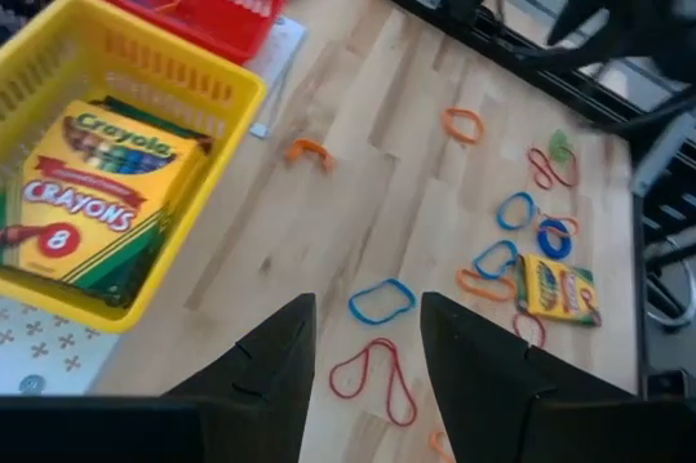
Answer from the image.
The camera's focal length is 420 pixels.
hmm, the yellow basket at <88, 54>... left of my hand or right? -> Left.
Give the lateral move that would center the gripper on the crayon box at <70, 228>. -> Left by 13.5 cm.
From the tips of the fingers, how far forward along the approach axis is the yellow basket at <88, 54>? -> 15.8 cm.
How far up or down in the gripper frame must the TCP shift to be aligned with the yellow basket at <88, 54>? -> Up by 7.1 cm.
Would the hand remain short of the crayon box at <70, 228> following a 5.5 cm forward move along its axis? -> Yes.
